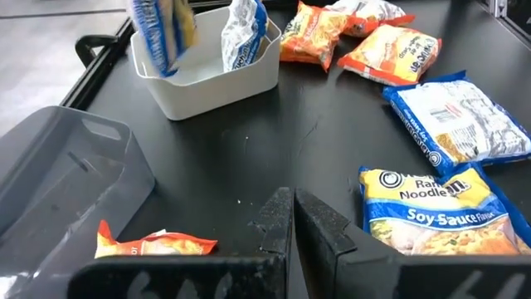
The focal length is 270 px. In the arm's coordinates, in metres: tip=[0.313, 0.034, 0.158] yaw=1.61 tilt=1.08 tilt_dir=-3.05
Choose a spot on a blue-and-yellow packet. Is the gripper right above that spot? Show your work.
Blue-and-yellow packet: at (449, 215)
Spot straight below the gripper: below the image
Gap right in the image ≈ 0.131 m
Gap up in the image ≈ 0.052 m
Image right, in the arm's axes = (cos(yaw), sin(yaw)) = (cos(1.61), sin(1.61)) = (-0.039, 0.999)
Image up, in the arm's axes = (-sin(yaw), cos(yaw)) = (-0.999, -0.039)
Move = gap right × image right + gap up × image up = 0.131 × (-0.039, 0.999) + 0.052 × (-0.999, -0.039) = (-0.057, 0.129) m
Target = tip + move = (0.313, 0.034) + (-0.057, 0.129) = (0.256, 0.163) m
Length of the move = √((-0.057)² + 0.129²) = 0.141 m
Lined up (within 0.02 m)? 0.141 ≥ 0.02, so no
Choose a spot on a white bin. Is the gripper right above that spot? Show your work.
White bin: at (202, 88)
Spot straight below the gripper: below the image
Gap right in the image ≈ -0.108 m
Gap up in the image ≈ 0.237 m
Image right, in the arm's axes = (cos(yaw), sin(yaw)) = (cos(1.61), sin(1.61)) = (-0.039, 0.999)
Image up, in the arm's axes = (-sin(yaw), cos(yaw)) = (-0.999, -0.039)
Move = gap right × image right + gap up × image up = -0.108 × (-0.039, 0.999) + 0.237 × (-0.999, -0.039) = (-0.233, -0.117) m
Target = tip + move = (0.313, 0.034) + (-0.233, -0.117) = (0.080, -0.083) m
Length of the move = √((-0.233)² + (-0.117)²) = 0.261 m
Lined up (within 0.02 m)? 0.261 ≥ 0.02, so no
